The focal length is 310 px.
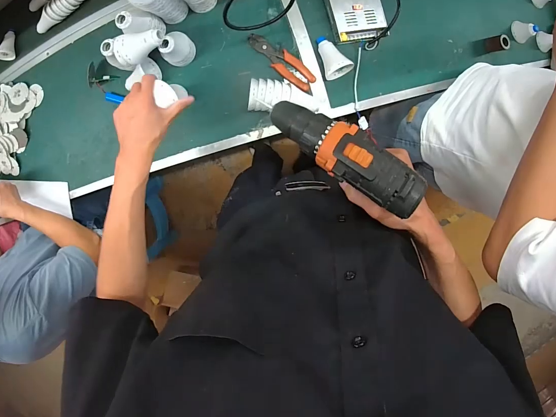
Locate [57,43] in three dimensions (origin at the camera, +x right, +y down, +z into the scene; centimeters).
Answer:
(-56.6, -42.0, 57.2)

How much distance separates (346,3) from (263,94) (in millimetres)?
272

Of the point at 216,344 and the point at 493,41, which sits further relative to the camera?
the point at 493,41

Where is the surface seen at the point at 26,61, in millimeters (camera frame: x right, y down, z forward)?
(-686, -392, 578)

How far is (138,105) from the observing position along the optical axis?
0.43 meters

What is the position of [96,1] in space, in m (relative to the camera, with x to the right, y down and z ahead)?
(-0.435, -0.503, 0.540)

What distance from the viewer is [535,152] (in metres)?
0.28

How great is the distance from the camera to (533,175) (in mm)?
276

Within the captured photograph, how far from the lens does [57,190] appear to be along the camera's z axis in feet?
2.27

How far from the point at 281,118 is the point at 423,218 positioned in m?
0.21

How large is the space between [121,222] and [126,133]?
137mm

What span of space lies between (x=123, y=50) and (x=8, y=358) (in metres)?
0.72

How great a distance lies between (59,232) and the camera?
0.64 metres

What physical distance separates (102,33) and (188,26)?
0.732ft

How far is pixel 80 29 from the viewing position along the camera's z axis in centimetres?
56.5

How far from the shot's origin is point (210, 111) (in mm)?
635

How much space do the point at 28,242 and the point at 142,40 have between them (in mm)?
647

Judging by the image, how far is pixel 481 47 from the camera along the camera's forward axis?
634 millimetres

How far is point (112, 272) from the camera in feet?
1.28
